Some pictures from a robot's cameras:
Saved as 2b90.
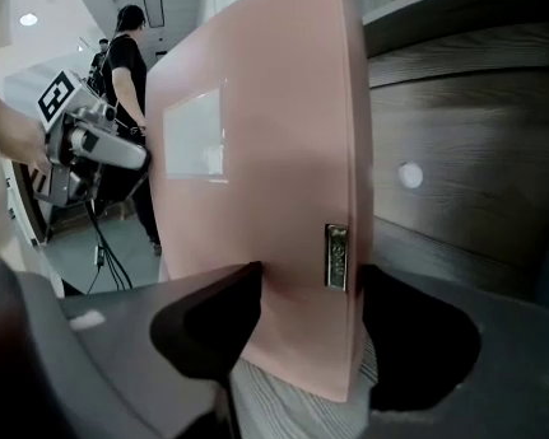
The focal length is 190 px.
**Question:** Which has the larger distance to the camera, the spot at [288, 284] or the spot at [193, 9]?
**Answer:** spot at [193, 9]

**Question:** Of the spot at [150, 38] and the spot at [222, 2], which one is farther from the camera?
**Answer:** spot at [150, 38]

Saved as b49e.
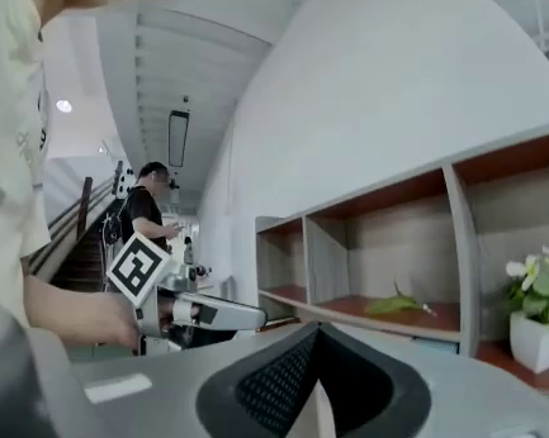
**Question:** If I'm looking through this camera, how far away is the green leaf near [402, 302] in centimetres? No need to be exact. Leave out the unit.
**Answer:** 25

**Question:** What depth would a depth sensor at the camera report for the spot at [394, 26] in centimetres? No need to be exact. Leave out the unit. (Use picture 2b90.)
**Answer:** 11

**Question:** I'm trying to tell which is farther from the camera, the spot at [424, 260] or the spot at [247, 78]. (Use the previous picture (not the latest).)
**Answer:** spot at [424, 260]

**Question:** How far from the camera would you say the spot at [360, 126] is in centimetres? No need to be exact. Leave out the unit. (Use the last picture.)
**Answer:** 47

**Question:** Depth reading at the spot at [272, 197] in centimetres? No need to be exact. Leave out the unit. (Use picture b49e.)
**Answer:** 93

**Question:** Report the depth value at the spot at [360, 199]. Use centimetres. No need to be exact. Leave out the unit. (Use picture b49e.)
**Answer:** 32

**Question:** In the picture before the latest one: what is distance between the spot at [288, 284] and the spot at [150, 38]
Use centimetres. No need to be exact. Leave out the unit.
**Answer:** 388

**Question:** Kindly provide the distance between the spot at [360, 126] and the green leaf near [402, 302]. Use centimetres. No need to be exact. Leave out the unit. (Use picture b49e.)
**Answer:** 46

